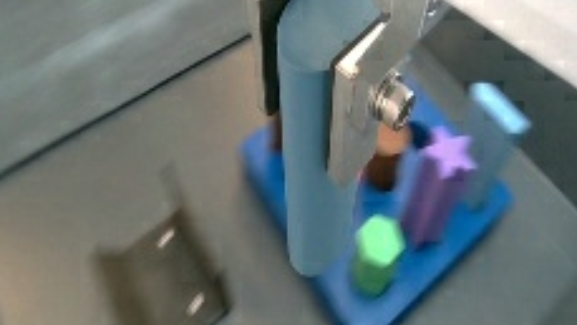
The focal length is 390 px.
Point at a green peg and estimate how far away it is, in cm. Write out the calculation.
Pixel: (379, 255)
Opposite edges: (355, 252), (398, 259)
Size in pixels = √((398 - 355)² + (259 - 252)²) = 44 px
Real size ≈ 3.8 cm
Depth = focal length · real size / size in pixels = 390 · 3.8 / 44 = 33.7 cm
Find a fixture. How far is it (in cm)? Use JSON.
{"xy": [165, 283], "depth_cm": 44.3}
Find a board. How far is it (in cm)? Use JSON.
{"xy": [384, 303], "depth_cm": 39.2}
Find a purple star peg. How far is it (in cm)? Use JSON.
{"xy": [442, 165], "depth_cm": 33.7}
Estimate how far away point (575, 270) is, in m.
0.461
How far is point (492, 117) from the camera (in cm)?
36.5
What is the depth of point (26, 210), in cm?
49.0
